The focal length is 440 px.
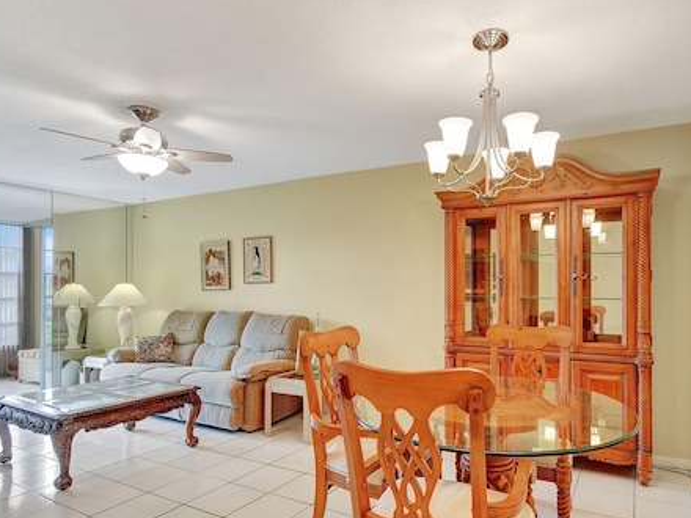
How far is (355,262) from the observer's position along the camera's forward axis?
4436mm

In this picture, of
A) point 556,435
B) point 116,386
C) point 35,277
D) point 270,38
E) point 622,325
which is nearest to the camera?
point 556,435

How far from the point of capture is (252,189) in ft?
17.5

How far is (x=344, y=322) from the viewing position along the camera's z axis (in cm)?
451

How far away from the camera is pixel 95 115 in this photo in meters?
3.25

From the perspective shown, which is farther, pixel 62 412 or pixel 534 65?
pixel 62 412

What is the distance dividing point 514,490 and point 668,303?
2.31 metres

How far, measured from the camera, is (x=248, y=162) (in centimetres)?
433

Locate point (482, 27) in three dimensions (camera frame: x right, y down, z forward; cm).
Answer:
(62, -103, 194)

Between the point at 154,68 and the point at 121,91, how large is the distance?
1.45 ft

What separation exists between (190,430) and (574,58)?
383 centimetres

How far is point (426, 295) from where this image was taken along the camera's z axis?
3934mm

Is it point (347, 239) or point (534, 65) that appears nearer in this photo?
point (534, 65)

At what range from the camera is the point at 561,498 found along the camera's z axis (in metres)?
1.92

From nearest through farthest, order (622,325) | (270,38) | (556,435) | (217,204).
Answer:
(556,435), (270,38), (622,325), (217,204)

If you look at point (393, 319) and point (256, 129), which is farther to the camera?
point (393, 319)

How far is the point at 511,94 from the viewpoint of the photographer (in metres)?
2.60

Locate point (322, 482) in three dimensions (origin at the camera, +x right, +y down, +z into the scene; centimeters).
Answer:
(-10, 111, 217)

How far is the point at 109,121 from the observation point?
11.1ft

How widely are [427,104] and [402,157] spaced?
1.16m

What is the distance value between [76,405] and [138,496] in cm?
86

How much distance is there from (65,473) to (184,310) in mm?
2942

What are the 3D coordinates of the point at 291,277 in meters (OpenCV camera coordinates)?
(-0.56, 0.21, 4.97)
